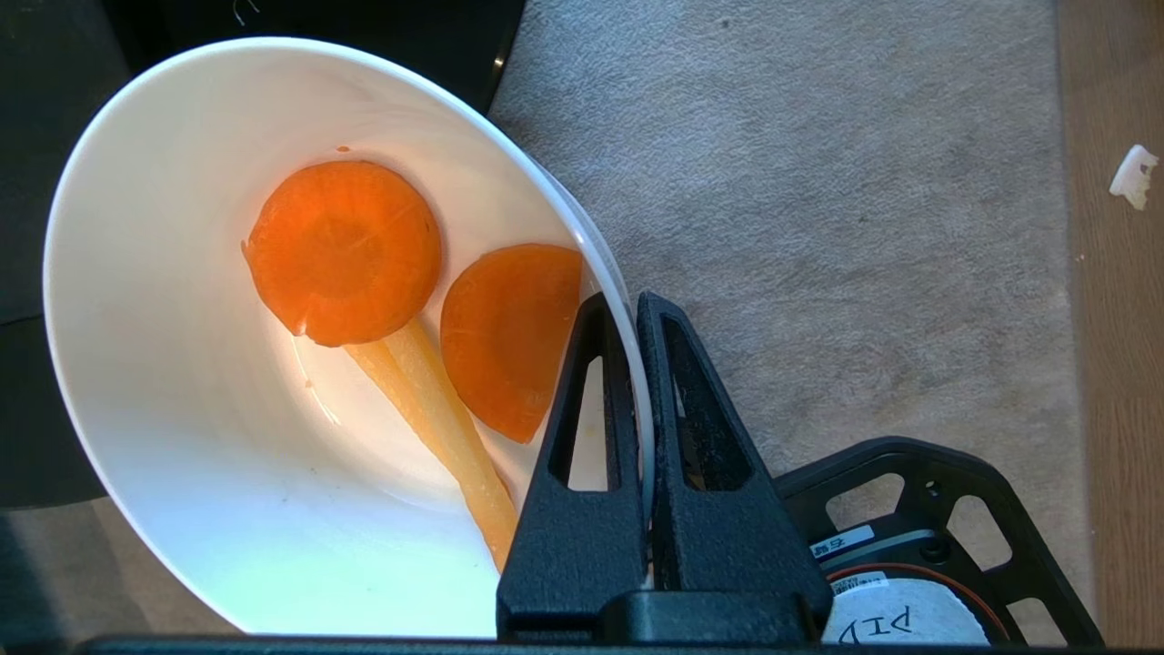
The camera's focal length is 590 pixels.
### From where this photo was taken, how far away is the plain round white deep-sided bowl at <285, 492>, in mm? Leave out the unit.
147

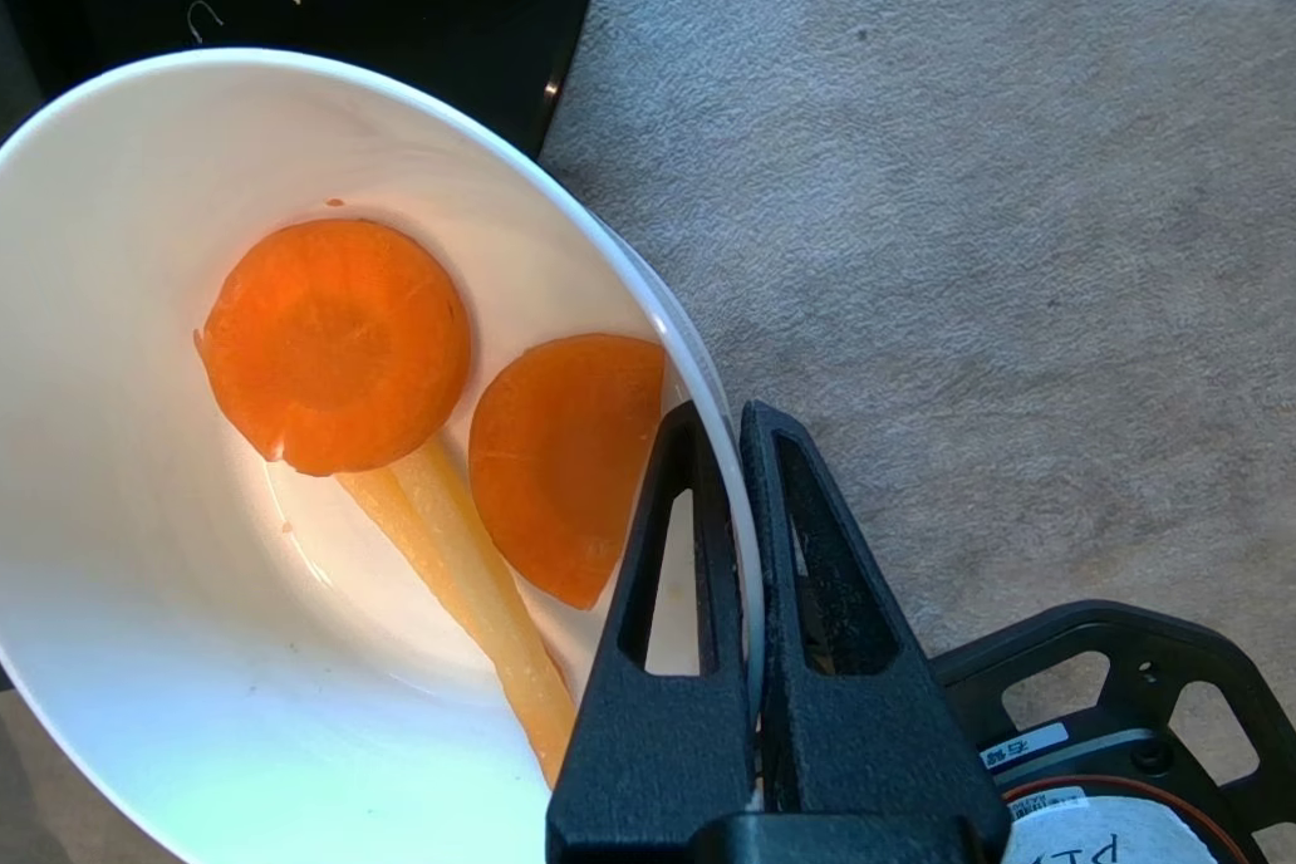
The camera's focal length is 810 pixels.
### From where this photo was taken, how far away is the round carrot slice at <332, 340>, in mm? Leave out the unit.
133

